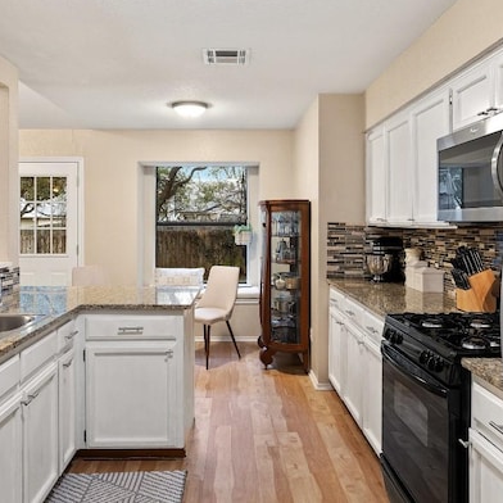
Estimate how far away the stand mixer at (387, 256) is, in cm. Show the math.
Edges: (384, 235), (385, 281)
Real size ≈ 37.8 cm
Apparent size = √((385 − 384)² + (281 − 235)²) = 46 px
Focal length ≈ 480 px
Depth = focal length × real size ÷ apparent size = 480 × 37.8 ÷ 46 = 394.4 cm
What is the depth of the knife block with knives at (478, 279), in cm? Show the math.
Edges: (474, 247), (474, 312)
Real size ≈ 33.1 cm
Apparent size = 312 − 247 = 65 px
Depth = focal length × real size ÷ apparent size = 480 × 33.1 ÷ 65 = 244.4 cm
